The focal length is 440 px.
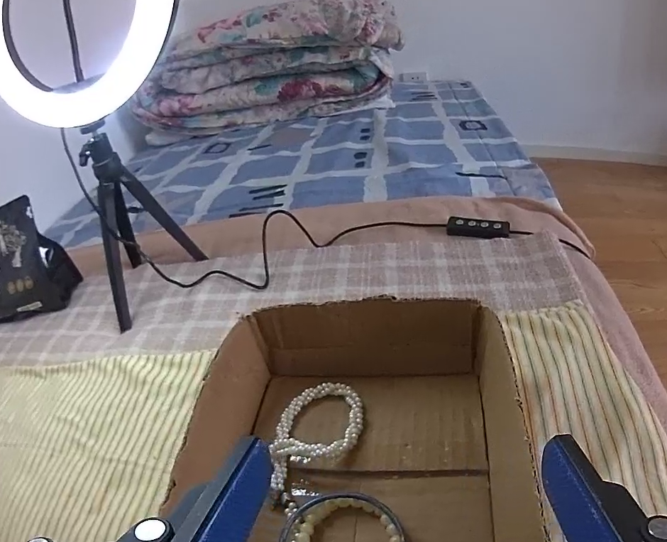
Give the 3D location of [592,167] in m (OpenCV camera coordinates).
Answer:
(0.925, -0.407, 1.369)

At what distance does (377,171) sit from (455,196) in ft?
0.556

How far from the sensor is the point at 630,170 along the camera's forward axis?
1324 mm

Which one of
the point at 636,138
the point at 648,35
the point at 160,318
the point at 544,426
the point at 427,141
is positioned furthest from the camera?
the point at 636,138

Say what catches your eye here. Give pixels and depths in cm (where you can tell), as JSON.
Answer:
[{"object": "ring light", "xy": [79, 2]}, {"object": "folded quilt", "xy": [274, 59], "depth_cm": 98.9}]

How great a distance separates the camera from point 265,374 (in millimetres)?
303

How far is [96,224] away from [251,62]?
1.795 ft

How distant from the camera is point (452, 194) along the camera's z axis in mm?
565

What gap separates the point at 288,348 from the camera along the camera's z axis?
0.299m

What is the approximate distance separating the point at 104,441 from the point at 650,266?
1106mm

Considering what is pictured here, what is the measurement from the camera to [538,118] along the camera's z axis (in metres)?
1.403

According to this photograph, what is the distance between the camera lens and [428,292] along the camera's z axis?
37.6cm

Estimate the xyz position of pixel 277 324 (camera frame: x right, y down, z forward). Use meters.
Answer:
(-0.038, 0.035, 0.291)

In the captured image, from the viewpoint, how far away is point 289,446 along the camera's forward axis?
9.34 inches

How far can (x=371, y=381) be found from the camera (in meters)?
0.290

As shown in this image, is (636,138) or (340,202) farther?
(636,138)

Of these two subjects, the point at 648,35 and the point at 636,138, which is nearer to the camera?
the point at 648,35

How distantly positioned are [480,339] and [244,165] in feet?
2.176
